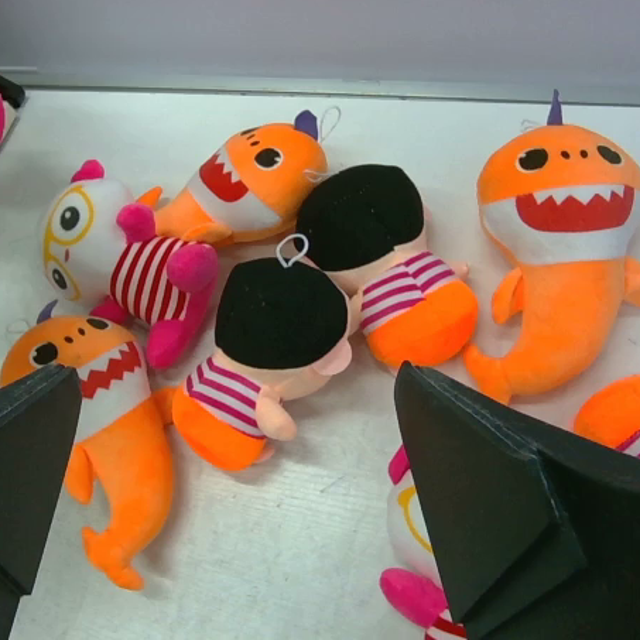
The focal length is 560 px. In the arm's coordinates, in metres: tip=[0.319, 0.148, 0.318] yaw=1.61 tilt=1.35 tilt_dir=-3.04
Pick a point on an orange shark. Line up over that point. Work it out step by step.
Orange shark: pixel (561, 191)
Going straight down, the gripper lands at: (344, 506)
Offset right in the image ≈ 0.180 m
Offset up in the image ≈ 0.197 m
Image right, in the arm's axes = (cos(yaw), sin(yaw)) = (cos(1.61), sin(1.61)) = (-0.039, 0.999)
Image up, in the arm's axes = (-sin(yaw), cos(yaw)) = (-0.999, -0.039)
Move = offset right * image right + offset up * image up = 0.180 * (-0.039, 0.999) + 0.197 * (-0.999, -0.039) = (-0.204, 0.172) m
Target = tip + move = (0.319, 0.148) + (-0.204, 0.172) = (0.115, 0.320) m
Length of the move = sqrt((-0.204)^2 + 0.172^2) = 0.267 m
Lined up before the move (within 0.02 m)? 0.267 >= 0.02, so no
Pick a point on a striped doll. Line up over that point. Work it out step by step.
Striped doll: pixel (106, 259)
Going straight down, the gripper lands at: (344, 506)
Offset right in the image ≈ -0.182 m
Offset up in the image ≈ 0.202 m
Image right, in the arm's axes = (cos(yaw), sin(yaw)) = (cos(1.61), sin(1.61)) = (-0.039, 0.999)
Image up, in the arm's axes = (-sin(yaw), cos(yaw)) = (-0.999, -0.039)
Move = offset right * image right + offset up * image up = -0.182 * (-0.039, 0.999) + 0.202 * (-0.999, -0.039) = (-0.195, -0.190) m
Target = tip + move = (0.319, 0.148) + (-0.195, -0.190) = (0.124, -0.042) m
Length of the move = sqrt((-0.195)^2 + (-0.190)^2) = 0.272 m
Lined up before the move (within 0.02 m)? 0.272 >= 0.02, so no
